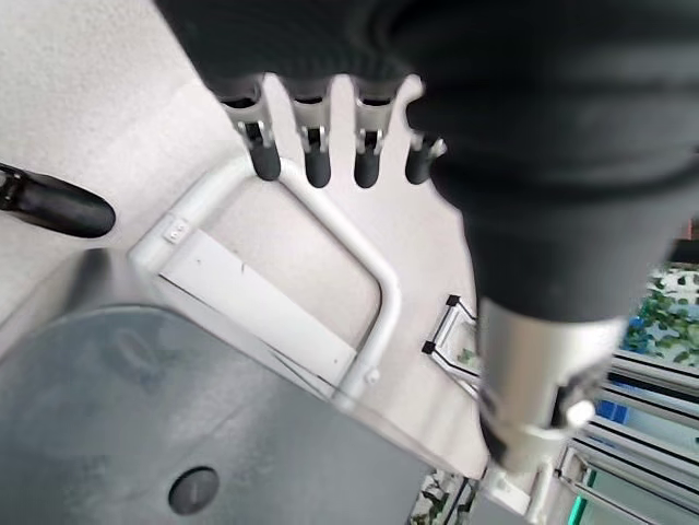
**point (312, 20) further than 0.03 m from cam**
Yes

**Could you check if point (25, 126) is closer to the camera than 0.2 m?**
No

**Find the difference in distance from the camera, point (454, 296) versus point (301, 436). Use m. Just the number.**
0.833

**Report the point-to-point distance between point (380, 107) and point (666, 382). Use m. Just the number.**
0.998

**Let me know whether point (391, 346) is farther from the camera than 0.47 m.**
Yes

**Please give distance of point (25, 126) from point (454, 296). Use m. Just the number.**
0.969

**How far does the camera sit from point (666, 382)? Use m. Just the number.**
0.789

